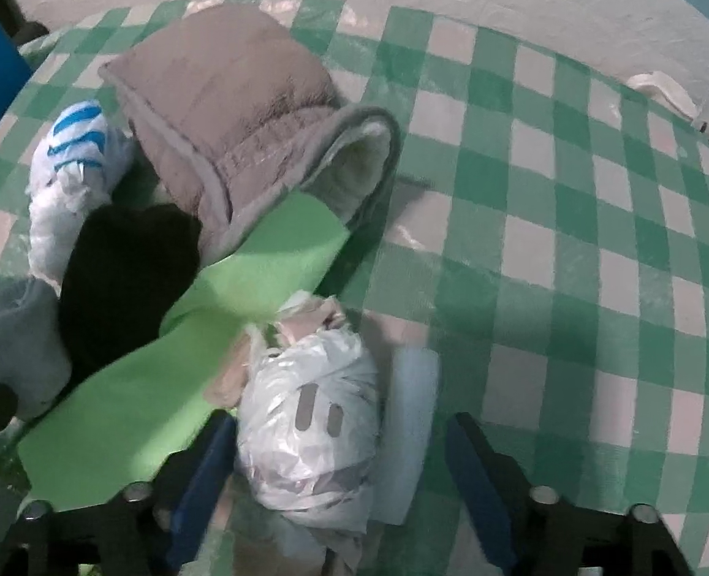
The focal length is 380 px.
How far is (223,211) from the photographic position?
115mm

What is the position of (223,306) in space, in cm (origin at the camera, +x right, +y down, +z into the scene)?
(-4.6, 0.6, 12.8)

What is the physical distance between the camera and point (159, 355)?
12.5cm

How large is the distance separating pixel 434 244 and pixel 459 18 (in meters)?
0.18

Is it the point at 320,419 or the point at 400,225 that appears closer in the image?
the point at 320,419

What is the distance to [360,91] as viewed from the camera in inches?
7.94

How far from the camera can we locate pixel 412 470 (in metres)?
0.13

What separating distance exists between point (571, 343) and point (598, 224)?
7.7 cm

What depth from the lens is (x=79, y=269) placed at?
11.3 centimetres

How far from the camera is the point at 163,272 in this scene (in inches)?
4.93

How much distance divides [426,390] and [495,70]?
0.683 ft

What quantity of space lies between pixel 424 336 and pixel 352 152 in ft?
0.27

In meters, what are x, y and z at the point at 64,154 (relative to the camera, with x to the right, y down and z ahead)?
(-0.129, -0.065, 0.126)

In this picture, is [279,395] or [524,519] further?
[279,395]

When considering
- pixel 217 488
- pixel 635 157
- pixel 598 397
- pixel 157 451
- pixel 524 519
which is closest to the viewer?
pixel 524 519

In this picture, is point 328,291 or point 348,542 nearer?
point 348,542

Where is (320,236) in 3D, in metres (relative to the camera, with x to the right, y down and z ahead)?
(-0.013, -0.019, 0.139)

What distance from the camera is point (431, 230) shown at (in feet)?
0.58

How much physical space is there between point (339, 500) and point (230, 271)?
7.9 centimetres

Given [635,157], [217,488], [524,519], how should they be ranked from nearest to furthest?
[524,519] < [217,488] < [635,157]

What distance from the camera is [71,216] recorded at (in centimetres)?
13.0

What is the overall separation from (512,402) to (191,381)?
0.438ft

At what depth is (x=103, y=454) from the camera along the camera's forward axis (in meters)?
0.11
